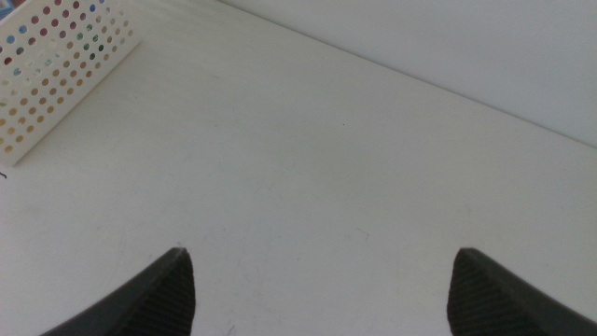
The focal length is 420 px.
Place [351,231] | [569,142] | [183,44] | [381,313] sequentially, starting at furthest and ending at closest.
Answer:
[183,44] > [569,142] > [351,231] > [381,313]

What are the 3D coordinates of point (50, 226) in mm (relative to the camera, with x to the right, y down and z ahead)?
(-262, 62, 448)

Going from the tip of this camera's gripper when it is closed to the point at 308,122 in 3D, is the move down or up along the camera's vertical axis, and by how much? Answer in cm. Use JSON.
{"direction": "up", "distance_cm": 8.5}

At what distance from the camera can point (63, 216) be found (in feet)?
1.489

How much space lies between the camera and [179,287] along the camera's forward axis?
107mm

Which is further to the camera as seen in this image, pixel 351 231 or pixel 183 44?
pixel 183 44

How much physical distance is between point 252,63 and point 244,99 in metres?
0.059

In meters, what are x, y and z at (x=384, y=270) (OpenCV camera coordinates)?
(0.084, 0.100, 0.412)

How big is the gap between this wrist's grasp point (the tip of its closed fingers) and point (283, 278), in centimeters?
30.5

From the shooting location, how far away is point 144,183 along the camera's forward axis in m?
0.469

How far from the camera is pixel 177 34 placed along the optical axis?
577 millimetres

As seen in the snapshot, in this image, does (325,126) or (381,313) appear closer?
(381,313)

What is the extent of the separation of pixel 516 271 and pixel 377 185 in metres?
0.155

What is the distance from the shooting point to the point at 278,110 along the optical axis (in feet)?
1.684

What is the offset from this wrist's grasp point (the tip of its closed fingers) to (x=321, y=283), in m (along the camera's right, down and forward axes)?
(0.015, 0.080, 0.290)

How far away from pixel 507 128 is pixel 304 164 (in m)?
0.235

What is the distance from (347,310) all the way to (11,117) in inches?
15.80

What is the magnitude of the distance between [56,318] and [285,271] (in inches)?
8.75

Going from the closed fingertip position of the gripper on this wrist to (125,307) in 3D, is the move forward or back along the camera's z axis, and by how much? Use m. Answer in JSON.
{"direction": "back", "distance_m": 0.034}

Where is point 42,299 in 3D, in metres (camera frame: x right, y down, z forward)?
(-0.250, 0.129, 0.413)

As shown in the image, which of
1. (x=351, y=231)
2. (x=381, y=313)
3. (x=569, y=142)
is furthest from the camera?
(x=569, y=142)

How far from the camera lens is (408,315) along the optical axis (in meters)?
0.389

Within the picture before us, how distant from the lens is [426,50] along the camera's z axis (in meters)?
0.494

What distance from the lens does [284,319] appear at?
0.394 m

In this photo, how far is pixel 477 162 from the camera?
0.464 metres

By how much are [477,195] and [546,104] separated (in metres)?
0.130

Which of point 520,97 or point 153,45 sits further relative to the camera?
point 153,45
